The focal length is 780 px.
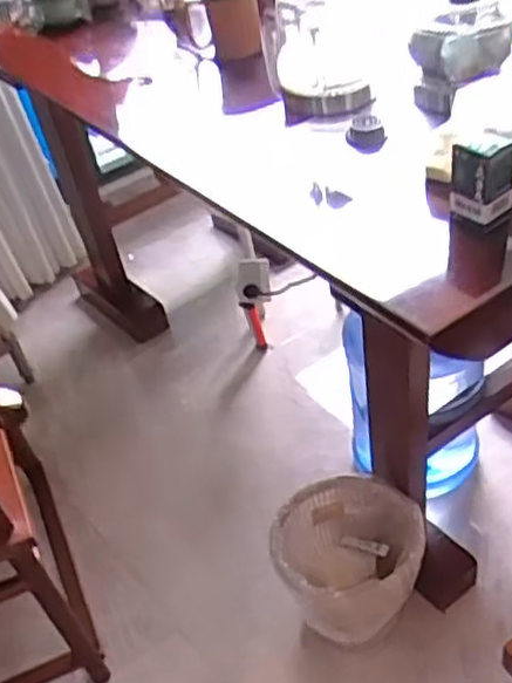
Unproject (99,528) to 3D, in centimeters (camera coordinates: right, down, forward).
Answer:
(-30.1, 36.3, 149.8)

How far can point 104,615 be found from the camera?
1357mm

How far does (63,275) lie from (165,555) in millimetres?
783

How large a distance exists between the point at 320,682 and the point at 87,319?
0.981 metres

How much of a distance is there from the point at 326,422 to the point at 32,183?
2.696ft

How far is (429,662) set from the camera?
125.0cm

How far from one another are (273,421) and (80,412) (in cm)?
41.0

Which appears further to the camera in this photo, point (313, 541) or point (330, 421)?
point (330, 421)

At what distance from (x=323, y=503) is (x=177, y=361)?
0.657 m

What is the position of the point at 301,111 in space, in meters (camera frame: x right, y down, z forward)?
(0.065, -0.293, 1.094)

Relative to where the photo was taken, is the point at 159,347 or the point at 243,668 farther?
the point at 159,347

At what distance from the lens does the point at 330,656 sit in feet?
4.247

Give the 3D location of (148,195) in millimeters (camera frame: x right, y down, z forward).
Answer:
(-213, -285, 1704)

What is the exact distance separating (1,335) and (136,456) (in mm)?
372

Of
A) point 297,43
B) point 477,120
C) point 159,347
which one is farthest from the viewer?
point 159,347

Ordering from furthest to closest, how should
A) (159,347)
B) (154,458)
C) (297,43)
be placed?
1. (159,347)
2. (154,458)
3. (297,43)

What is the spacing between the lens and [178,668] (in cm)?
129.9

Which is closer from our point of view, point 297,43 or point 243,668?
point 297,43

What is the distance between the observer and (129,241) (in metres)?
1.940

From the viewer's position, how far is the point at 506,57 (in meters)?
1.027

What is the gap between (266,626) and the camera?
4.441ft

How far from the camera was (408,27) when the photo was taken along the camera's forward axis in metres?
2.267

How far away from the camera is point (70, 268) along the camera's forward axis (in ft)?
6.363
